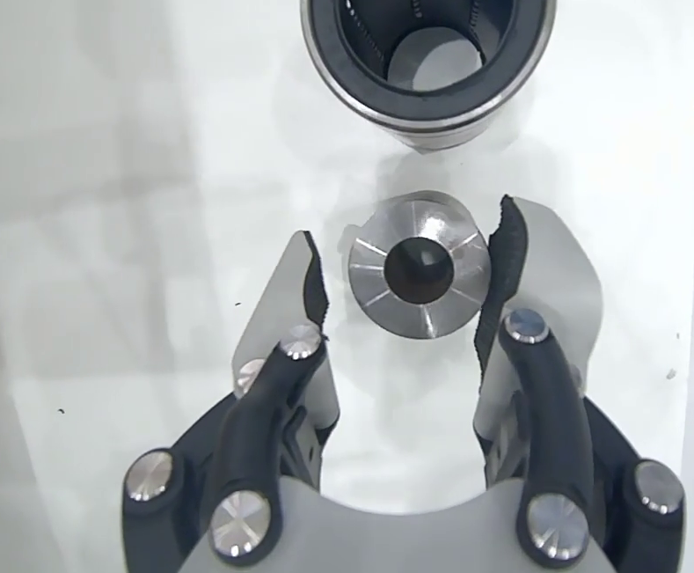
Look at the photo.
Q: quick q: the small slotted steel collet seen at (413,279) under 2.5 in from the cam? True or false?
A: False.
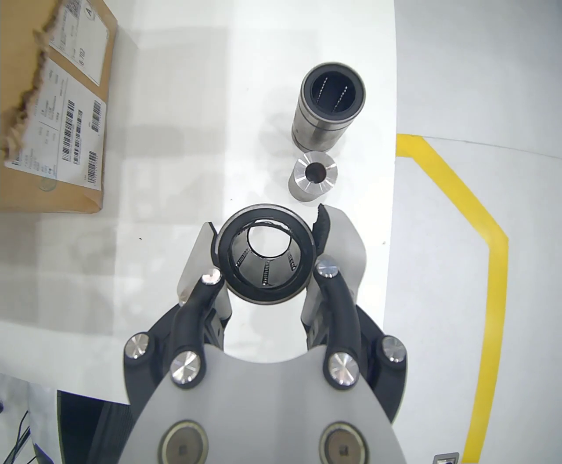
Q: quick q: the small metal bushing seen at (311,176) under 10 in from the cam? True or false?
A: True.
